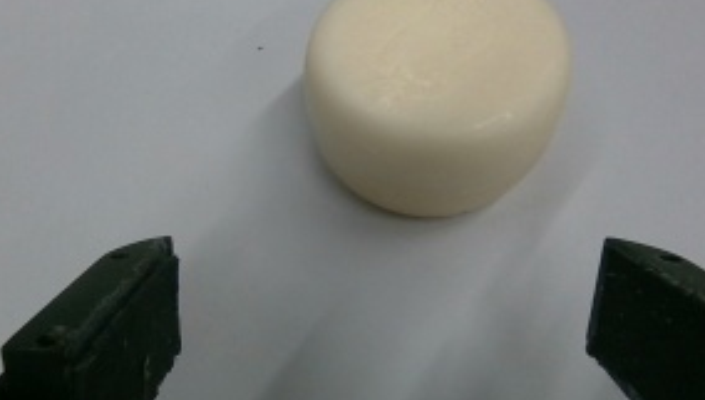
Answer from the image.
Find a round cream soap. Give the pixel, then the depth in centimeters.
column 440, row 83, 12cm
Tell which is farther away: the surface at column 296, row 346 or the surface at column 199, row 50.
surface at column 199, row 50
